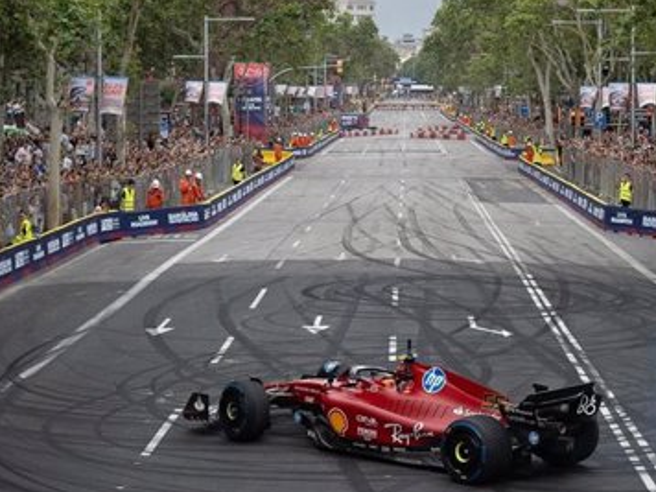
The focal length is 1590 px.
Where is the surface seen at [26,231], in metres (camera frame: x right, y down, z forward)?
(-8.35, -0.41, 44.63)

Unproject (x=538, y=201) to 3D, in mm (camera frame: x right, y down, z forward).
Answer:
(9305, -1950, 69960)

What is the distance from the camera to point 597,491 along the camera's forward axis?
1840 cm

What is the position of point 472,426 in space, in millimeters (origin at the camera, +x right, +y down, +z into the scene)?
(1675, 2091, 18411)

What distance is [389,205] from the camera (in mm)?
64756

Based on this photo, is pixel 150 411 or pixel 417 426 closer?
pixel 417 426

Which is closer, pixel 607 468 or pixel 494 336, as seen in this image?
pixel 607 468

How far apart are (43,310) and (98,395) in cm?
1064

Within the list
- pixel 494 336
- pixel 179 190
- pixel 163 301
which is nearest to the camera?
pixel 494 336

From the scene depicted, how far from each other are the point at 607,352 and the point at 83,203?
102ft

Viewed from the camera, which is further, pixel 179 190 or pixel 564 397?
pixel 179 190

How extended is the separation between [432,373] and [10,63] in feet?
125

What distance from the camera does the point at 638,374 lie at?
26.2m

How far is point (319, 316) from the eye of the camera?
3305 cm

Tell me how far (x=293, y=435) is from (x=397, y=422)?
2.45 meters

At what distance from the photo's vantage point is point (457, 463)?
18608mm

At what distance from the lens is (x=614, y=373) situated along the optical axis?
2639 cm

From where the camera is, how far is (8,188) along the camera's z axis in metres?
53.4

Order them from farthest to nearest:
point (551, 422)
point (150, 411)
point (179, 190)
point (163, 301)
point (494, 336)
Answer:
point (179, 190) → point (163, 301) → point (494, 336) → point (150, 411) → point (551, 422)

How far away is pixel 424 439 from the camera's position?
63.3 feet

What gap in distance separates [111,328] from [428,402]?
13.6 m

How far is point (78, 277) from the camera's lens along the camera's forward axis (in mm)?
41706

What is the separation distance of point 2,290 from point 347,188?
1513 inches
